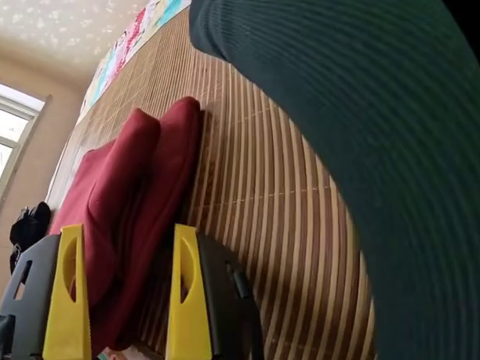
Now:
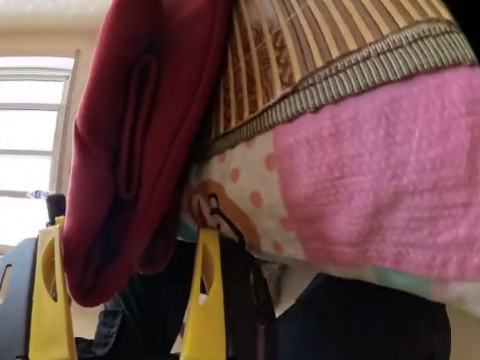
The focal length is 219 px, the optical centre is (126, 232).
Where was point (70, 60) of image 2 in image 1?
[41, 102]
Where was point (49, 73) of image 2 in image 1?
[17, 108]
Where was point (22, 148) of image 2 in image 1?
out of view
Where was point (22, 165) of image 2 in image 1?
out of view
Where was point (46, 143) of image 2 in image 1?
out of view
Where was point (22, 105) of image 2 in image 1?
out of view
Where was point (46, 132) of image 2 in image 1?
out of view
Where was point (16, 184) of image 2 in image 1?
out of view
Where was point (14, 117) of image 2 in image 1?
out of view
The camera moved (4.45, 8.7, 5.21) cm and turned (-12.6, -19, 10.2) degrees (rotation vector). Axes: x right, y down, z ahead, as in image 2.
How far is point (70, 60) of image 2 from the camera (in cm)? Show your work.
Same point in image 1: (41, 102)
Lens distortion: too large to triangulate
Depth ≈ 147.6 cm
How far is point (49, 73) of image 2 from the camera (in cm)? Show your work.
Same point in image 1: (17, 108)
Lens distortion: too large to triangulate
Depth ≈ 159.2 cm
